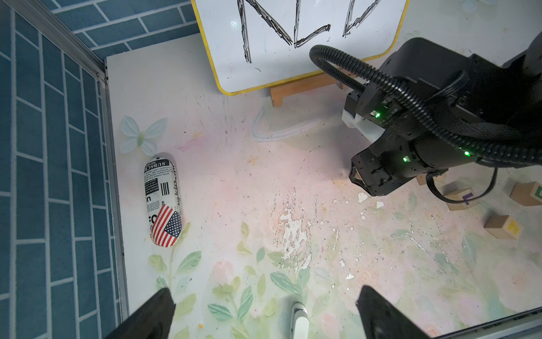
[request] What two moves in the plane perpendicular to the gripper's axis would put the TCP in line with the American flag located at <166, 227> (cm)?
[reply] 17.8 left; 13.8 down
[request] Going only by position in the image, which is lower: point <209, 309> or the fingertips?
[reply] point <209, 309>
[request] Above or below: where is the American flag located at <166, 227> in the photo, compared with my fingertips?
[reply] above
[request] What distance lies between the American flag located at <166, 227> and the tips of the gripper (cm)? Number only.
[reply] 30.8
